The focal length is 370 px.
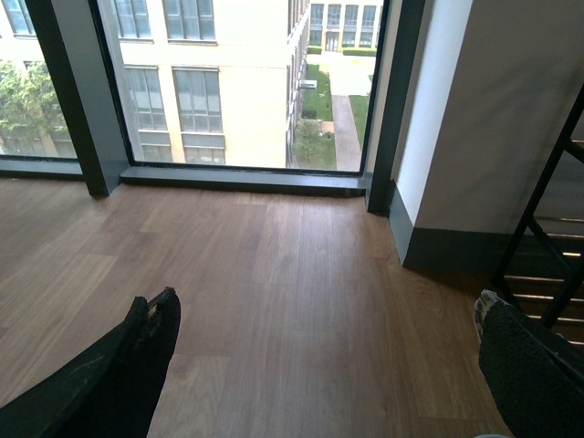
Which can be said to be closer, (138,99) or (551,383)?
(551,383)

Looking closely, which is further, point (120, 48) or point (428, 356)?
point (120, 48)

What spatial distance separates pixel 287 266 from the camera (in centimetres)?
84.4

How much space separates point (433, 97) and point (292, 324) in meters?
0.525

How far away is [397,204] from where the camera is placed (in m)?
0.932

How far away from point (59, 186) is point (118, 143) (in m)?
0.245

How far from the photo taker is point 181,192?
3.795 ft

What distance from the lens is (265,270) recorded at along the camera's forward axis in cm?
83.5

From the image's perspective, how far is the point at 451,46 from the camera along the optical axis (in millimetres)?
633

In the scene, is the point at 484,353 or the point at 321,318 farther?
the point at 321,318

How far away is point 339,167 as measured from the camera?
122.9cm

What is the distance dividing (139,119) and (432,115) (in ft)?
3.083

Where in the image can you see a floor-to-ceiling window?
(237,82)

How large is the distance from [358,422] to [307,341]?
0.165m

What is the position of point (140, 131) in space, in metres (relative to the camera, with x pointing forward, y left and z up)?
(1.231, 0.512, 0.314)

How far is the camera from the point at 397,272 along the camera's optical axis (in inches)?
32.75

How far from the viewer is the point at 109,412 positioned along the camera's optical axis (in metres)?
0.068

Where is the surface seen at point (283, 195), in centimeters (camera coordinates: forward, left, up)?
(116.8, 2.7, 9.1)
